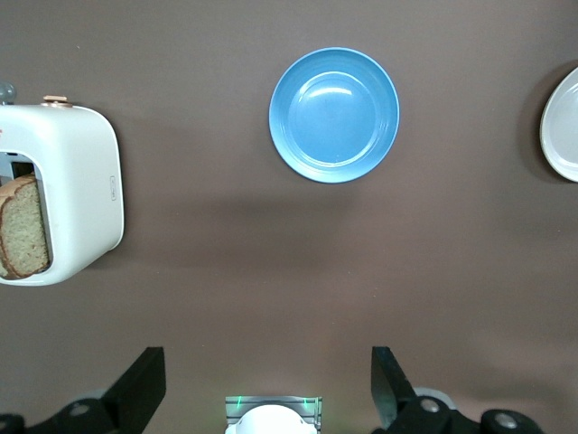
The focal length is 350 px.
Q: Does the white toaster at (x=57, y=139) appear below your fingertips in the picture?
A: No.
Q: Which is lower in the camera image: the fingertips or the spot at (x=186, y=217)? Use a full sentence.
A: In the camera image, the fingertips appear lower than the spot at (x=186, y=217).
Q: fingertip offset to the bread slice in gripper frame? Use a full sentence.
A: The three-part move needed to put the fingertips on the bread slice is 29.5 cm to the left, 2.3 cm up and 23.1 cm forward.
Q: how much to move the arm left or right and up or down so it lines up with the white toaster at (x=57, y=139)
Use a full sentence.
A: Lining up the fingers on the white toaster means moving them 26.9 cm to the left and 13.6 cm up.
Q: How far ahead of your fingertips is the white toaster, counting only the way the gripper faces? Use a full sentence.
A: The gripper's remaining advance to be level with the white toaster is 26.0 cm.
